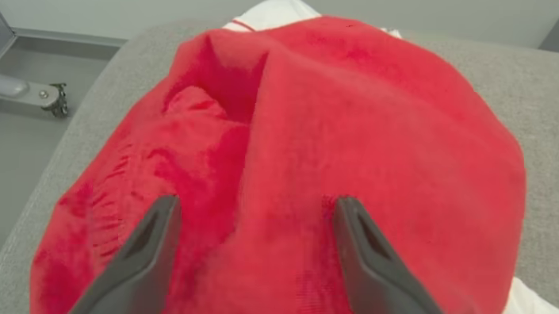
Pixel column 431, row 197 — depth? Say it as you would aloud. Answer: one hundred twenty-three millimetres
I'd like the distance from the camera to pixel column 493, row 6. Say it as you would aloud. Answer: five hundred eighty-nine millimetres
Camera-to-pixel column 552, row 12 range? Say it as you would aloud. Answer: five hundred eighty-five millimetres
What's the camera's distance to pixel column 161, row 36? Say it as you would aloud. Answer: three hundred thirty-nine millimetres
